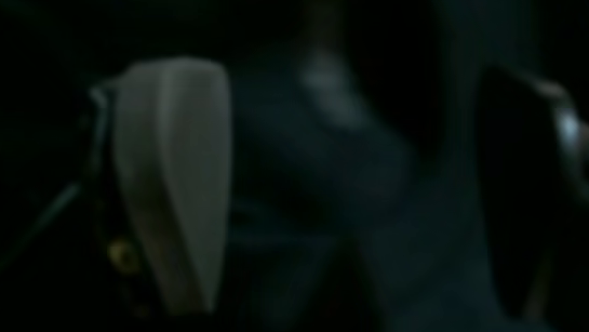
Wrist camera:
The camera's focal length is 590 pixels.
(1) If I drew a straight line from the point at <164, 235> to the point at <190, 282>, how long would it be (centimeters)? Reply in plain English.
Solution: My estimate is 1 cm.
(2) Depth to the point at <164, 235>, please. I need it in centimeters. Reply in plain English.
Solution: That's 9 cm.
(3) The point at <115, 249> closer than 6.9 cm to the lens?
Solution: no
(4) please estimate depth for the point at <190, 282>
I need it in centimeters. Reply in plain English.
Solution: I'd estimate 9 cm.
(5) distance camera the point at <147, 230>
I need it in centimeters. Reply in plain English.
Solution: I'd estimate 8 cm.
